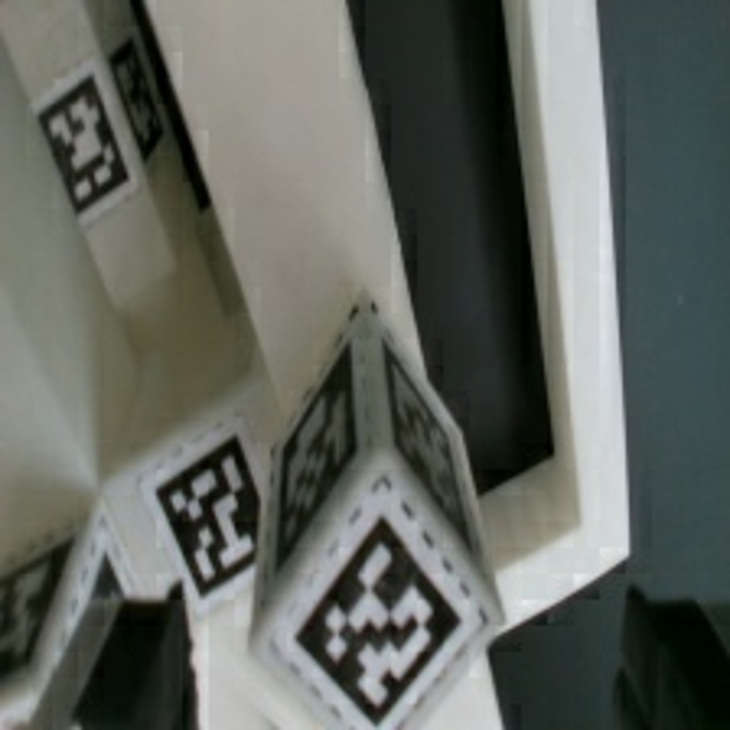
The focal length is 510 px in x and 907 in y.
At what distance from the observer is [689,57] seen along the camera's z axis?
19.6 centimetres

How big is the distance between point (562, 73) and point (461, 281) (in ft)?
0.21

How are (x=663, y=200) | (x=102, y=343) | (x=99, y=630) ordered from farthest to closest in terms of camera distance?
(x=663, y=200) → (x=102, y=343) → (x=99, y=630)

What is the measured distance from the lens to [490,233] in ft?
0.68

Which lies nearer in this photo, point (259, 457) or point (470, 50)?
point (259, 457)

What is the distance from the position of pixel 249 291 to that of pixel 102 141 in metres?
0.09

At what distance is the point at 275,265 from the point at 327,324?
12 millimetres

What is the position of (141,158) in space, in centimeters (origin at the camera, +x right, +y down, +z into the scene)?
(-7.1, -3.5, 16.0)

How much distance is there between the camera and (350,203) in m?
0.10

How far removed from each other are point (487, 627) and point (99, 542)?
0.257 ft

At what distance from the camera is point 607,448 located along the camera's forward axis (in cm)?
20.4

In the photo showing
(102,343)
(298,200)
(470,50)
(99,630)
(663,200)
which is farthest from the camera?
(663,200)

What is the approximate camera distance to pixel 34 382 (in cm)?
10.1

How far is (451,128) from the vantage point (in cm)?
19.5

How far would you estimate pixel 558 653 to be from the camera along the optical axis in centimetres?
27.6

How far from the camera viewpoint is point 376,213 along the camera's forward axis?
0.324ft

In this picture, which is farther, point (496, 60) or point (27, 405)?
point (496, 60)

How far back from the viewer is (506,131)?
198mm

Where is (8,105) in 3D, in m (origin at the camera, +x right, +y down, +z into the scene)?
(-0.075, -0.030, 0.107)

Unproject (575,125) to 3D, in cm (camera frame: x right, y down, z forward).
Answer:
(6.7, -4.3, 16.8)

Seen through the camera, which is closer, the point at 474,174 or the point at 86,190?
the point at 86,190

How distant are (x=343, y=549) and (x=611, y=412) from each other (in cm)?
15.5

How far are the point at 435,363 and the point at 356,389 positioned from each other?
0.14 m
